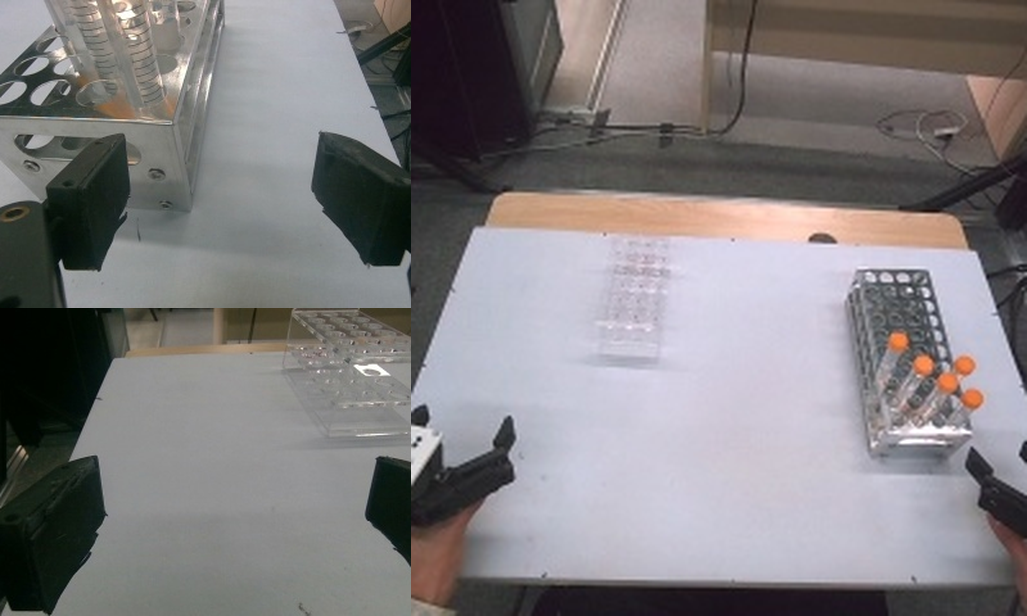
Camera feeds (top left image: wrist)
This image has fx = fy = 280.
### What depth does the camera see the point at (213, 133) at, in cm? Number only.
21.4

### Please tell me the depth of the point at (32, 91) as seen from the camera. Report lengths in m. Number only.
0.133

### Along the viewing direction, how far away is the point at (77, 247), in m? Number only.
0.073

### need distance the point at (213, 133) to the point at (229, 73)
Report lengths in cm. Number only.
7.9

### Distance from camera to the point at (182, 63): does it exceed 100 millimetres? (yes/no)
Yes

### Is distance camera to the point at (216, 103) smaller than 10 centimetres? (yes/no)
No

